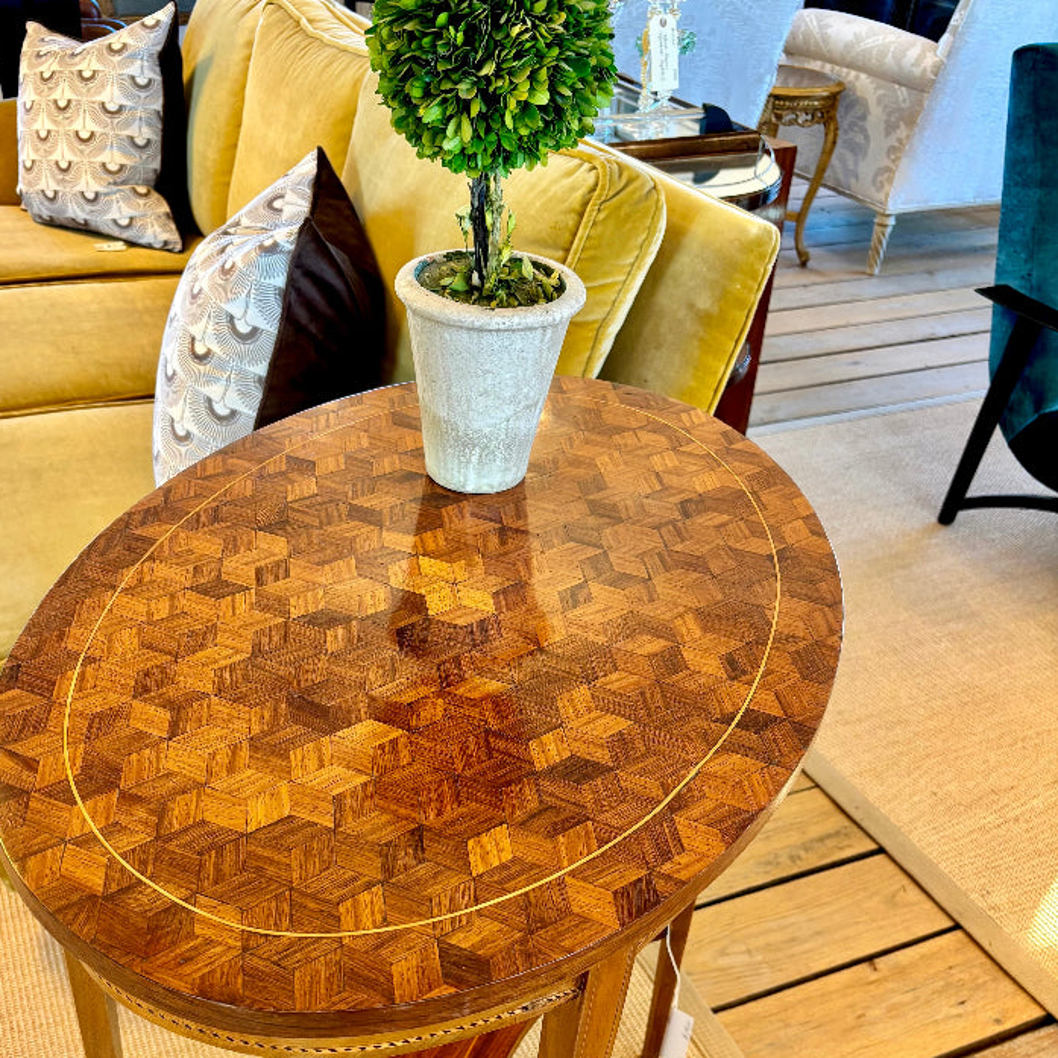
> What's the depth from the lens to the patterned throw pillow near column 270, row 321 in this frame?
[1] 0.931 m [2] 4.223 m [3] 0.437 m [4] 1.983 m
[4] 1.983 m
